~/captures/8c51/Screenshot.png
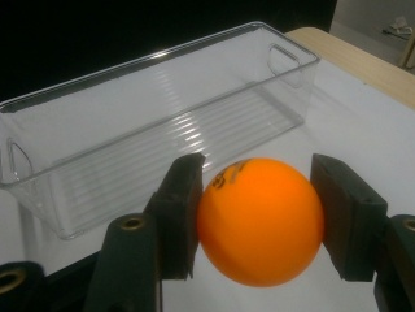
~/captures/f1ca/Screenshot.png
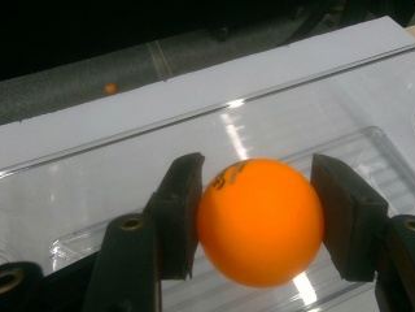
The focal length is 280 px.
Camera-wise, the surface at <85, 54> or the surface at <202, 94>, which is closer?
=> The surface at <202, 94>.
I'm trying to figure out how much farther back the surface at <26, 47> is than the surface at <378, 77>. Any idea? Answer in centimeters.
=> 91.1 cm.
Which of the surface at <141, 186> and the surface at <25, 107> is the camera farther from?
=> The surface at <25, 107>.
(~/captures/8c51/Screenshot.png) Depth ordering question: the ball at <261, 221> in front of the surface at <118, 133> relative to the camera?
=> Yep.
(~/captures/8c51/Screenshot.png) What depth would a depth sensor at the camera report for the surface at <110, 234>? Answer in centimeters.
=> 6.4 cm.
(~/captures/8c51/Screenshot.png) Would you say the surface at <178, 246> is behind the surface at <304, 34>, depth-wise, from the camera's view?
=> Nope.
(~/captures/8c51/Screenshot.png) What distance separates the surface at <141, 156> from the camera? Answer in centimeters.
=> 21.4 cm.
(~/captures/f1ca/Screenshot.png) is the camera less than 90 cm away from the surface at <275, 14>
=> Nope.
